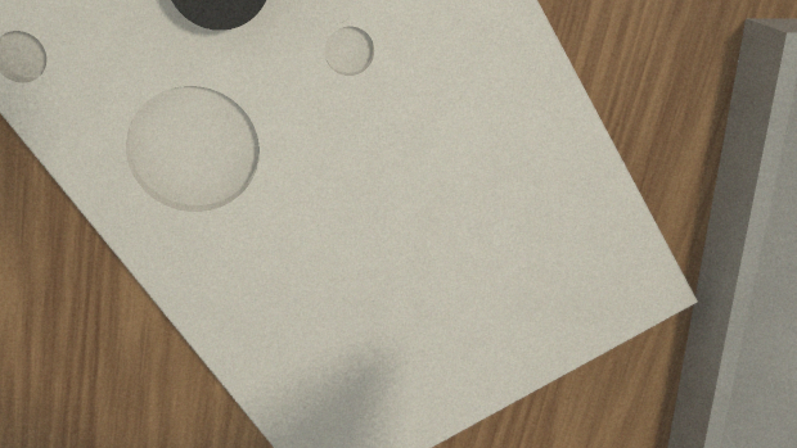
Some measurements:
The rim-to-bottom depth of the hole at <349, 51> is 0.3 centimetres.
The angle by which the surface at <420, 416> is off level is 0°.
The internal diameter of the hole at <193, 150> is 3.2 centimetres.
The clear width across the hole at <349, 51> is 1.2 centimetres.
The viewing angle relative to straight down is 24°.
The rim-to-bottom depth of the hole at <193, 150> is 0.4 centimetres.
